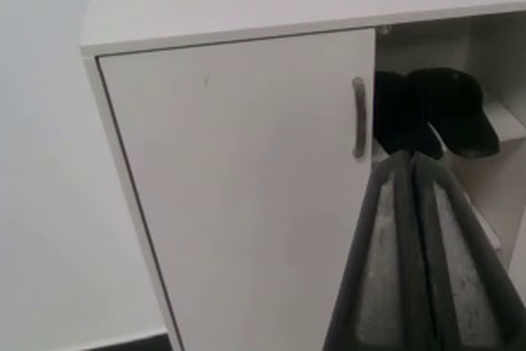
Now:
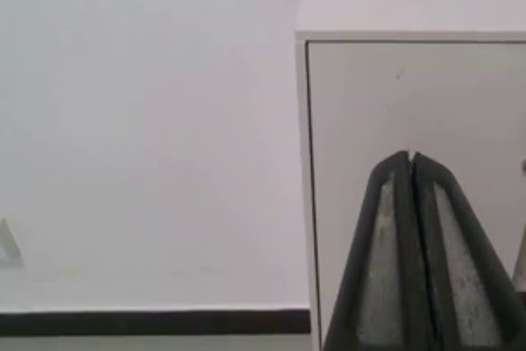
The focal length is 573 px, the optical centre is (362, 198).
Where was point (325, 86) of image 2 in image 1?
[127, 100]
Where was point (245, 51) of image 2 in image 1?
[51, 71]
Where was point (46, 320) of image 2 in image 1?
out of view
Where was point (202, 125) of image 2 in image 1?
[18, 158]
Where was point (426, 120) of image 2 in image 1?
[245, 122]
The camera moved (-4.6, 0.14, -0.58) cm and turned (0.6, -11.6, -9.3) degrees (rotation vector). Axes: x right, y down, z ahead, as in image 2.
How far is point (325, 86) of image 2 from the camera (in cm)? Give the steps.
Same point in image 1: (127, 100)
Lens distortion: small
Corrected for the turn = (127, 100) rotated by (-0.6, 11.6, 9.3) degrees = (271, 86)
Disparity in x = 271 − 325 = -54 px
Pixels from centre = 271 − 362 = -91 px
Depth = (focal length × move right − pixels from centre × move ahead) ÷ disparity = (573 × (-4.6) − (-91) × (-0.58)) ÷ (-54) = (-2635.8 − 52.78) ÷ (-54) = -2688.58 ÷ (-54) = 49.8 cm
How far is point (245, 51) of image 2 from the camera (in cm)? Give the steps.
Same point in image 1: (51, 71)
Lens distortion: small
Corrected for the turn = (51, 71) rotated by (-0.6, 11.6, 9.3) degrees = (209, 51)
Disparity in x = 209 − 245 = -36 px
Pixels from centre = 209 − 362 = -153 px
Depth = (focal length × move right − pixels from centre × move ahead) ÷ disparity = (573 × (-4.6) − (-153) × (-0.58)) ÷ (-36) = (-2635.8 − 88.74) ÷ (-36) = -2724.54 ÷ (-36) = 75.7 cm
